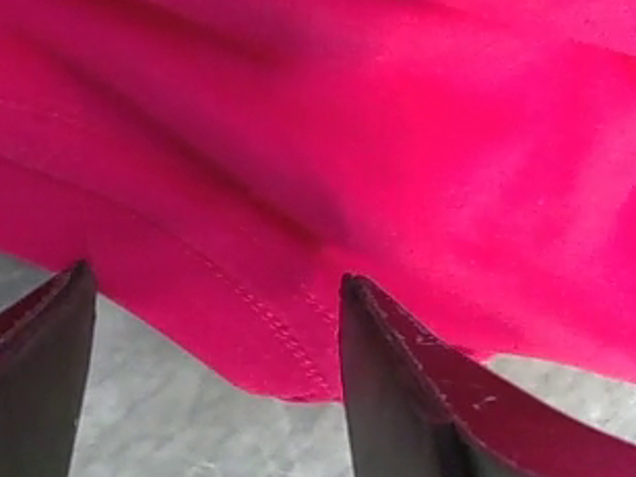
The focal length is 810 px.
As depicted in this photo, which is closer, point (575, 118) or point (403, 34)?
point (403, 34)

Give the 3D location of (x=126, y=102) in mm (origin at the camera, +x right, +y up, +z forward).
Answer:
(-33, 23, 135)

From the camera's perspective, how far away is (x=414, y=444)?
3.40 inches

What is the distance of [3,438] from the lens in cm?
9.6

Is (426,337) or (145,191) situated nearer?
(426,337)

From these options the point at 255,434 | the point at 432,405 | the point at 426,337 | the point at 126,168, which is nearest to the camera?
the point at 432,405

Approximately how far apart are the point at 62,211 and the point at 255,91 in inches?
1.57

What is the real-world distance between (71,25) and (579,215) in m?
0.122

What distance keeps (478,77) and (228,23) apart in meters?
0.055

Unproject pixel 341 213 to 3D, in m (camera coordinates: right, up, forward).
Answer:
(0.004, 0.005, 0.162)

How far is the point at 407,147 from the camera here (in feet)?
0.531

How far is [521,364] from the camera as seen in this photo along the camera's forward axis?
22.1 cm

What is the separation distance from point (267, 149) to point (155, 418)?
6.7 centimetres

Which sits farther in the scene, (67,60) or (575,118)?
(575,118)

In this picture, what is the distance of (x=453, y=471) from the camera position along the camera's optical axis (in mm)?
72

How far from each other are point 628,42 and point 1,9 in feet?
0.390

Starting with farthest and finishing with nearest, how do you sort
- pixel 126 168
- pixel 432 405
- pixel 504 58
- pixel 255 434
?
1. pixel 255 434
2. pixel 504 58
3. pixel 126 168
4. pixel 432 405

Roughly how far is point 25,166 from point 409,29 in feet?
0.238

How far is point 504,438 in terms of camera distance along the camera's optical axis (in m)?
0.079

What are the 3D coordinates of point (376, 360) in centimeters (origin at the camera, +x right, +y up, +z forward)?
(0.8, -1.6, 11.1)

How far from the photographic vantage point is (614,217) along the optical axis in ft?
0.643

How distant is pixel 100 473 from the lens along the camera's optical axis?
177 millimetres

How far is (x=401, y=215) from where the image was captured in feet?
0.551
